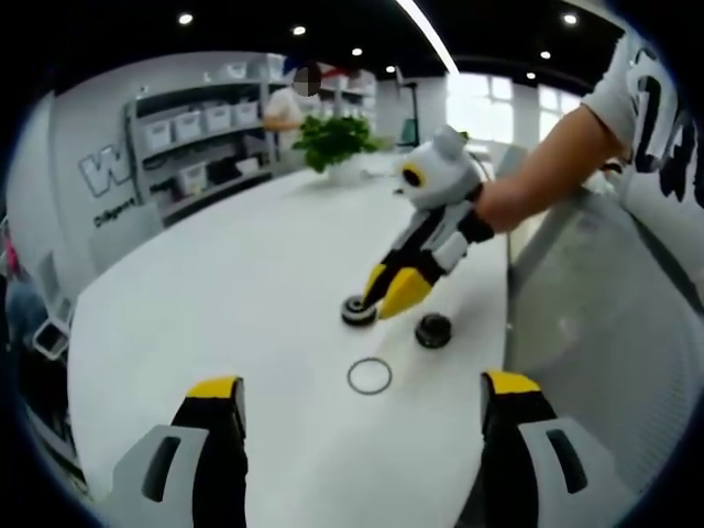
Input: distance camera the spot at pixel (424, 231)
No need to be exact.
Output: 0.24 meters
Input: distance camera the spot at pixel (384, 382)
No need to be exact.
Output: 0.21 meters
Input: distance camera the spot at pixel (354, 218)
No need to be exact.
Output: 0.57 meters
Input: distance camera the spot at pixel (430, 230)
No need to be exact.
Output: 0.24 meters
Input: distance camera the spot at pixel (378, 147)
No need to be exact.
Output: 0.81 meters
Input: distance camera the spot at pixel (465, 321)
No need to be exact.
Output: 0.26 meters
